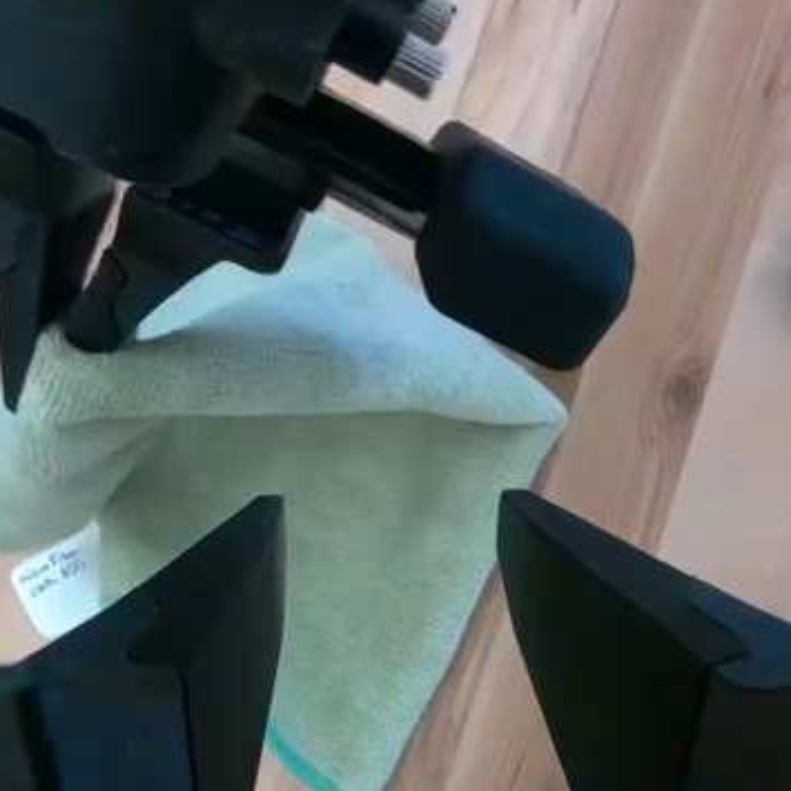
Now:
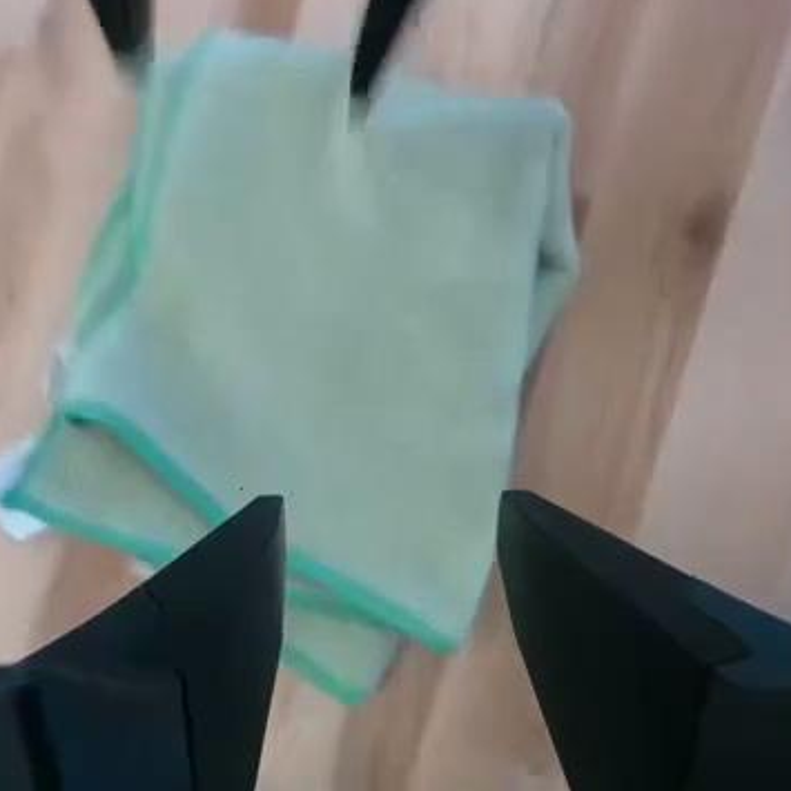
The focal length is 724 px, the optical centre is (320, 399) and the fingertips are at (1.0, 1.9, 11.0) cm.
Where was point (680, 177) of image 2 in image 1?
[663, 346]
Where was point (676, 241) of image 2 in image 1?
[659, 401]
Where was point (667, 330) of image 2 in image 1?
[651, 478]
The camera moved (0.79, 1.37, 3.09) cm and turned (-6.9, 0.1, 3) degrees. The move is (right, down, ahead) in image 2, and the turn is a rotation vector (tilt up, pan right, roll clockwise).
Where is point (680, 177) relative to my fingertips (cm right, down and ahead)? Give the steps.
Match in image 1: (663, 346)
Lens distortion: small
With the camera's turn undone = (663, 346) rotated by (6.9, -0.1, -3) degrees = (662, 239)
Parallax in y = 239 - 177 = 62 px
Pixels from centre = 239 - 399 = -160 px
Depth = (focal length * move down - pixels from centre * move ahead) / parallax = (724 * 1.37 - (-160) * 3.09) / 62 = (991.88 - (-494.4)) / 62 = 1486.28 / 62 = 24.0 cm
Right of the camera ≈ 12.0 cm
Down from the camera ≈ -7.5 cm
Offset = (right, down, depth) - fingertips = (12.0, -7.5, 24.0) - (1.0, 1.9, 11.0) = (11.0, -9.4, 13.0) cm
Would the fingertips close on that exact spot? no
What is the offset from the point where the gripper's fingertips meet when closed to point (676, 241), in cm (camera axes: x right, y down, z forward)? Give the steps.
Match in image 1: (659, 401)
Lens distortion: small
With the camera's turn undone = (659, 401) rotated by (6.9, -0.1, -3) degrees = (658, 296)
Parallax in y = 296 - 241 = 55 px
Pixels from centre = 296 - 399 = -103 px
Depth = (focal length * move down - pixels from centre * move ahead) / parallax = (724 * 1.37 - (-103) * 3.09) / 55 = (991.88 - (-318.27)) / 55 = 1310.15 / 55 = 23.8 cm
Right of the camera = (x - centre x) * depth / focal length = (676 - 320) * 23.8 / 724 = 11.7 cm
Down from the camera = (y - centre y) * depth / focal length = (241 - 399) * 23.8 / 724 = -5.2 cm
Offset = (right, down, depth) - fingertips = (11.7, -5.2, 23.8) - (1.0, 1.9, 11.0) = (10.7, -7.1, 12.8) cm
Would the fingertips close on that exact spot? no
